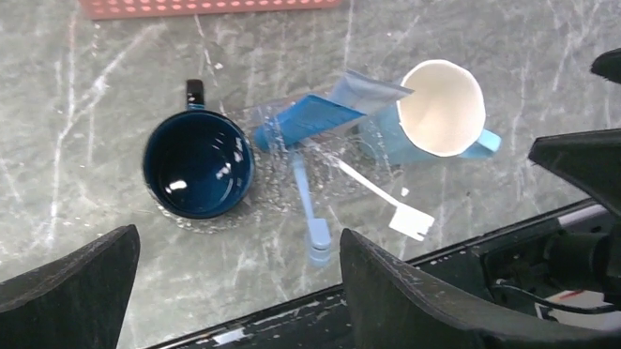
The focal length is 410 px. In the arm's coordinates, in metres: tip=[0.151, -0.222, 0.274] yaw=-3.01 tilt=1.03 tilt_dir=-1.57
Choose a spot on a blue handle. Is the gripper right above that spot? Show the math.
Blue handle: at (483, 147)
Going straight down, the gripper lands at: (191, 239)
Error right in the picture ≈ 0.247 m
Error up in the picture ≈ 0.084 m
Picture right, in the arm's axes = (cos(yaw), sin(yaw)) = (cos(-3.01), sin(-3.01)) = (-0.991, -0.131)
Picture up, in the arm's axes = (-sin(yaw), cos(yaw)) = (0.131, -0.991)
Move = error right * picture right + error up * picture up = 0.247 * (-0.991, -0.131) + 0.084 * (0.131, -0.991) = (-0.234, -0.116) m
Target = tip + move = (0.151, -0.222) + (-0.234, -0.116) = (-0.083, -0.338) m
Distance to move = sqrt((-0.234)^2 + (-0.116)^2) = 0.261 m
Lined up (within 0.02 m)? 0.261 >= 0.02, so no
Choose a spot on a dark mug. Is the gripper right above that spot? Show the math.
Dark mug: at (199, 154)
Going straight down, the gripper lands at: (191, 239)
Error right in the picture ≈ 0.004 m
Error up in the picture ≈ 0.083 m
Picture right, in the arm's axes = (cos(yaw), sin(yaw)) = (cos(-3.01), sin(-3.01)) = (-0.991, -0.131)
Picture up, in the arm's axes = (-sin(yaw), cos(yaw)) = (0.131, -0.991)
Move = error right * picture right + error up * picture up = 0.004 * (-0.991, -0.131) + 0.083 * (0.131, -0.991) = (0.007, -0.083) m
Target = tip + move = (0.151, -0.222) + (0.007, -0.083) = (0.158, -0.305) m
Distance to move = sqrt(0.007^2 + (-0.083)^2) = 0.083 m
Lined up (within 0.02 m)? 0.083 >= 0.02, so no
